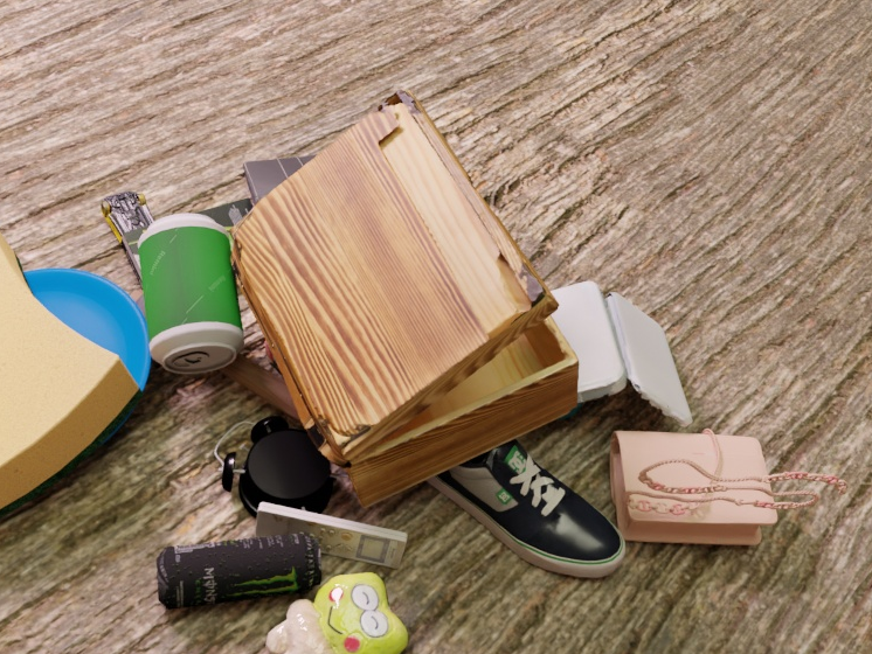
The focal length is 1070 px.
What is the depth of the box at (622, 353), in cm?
117.3
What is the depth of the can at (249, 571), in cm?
93.4
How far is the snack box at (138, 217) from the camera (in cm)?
118.1
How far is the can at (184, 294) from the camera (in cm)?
103.4
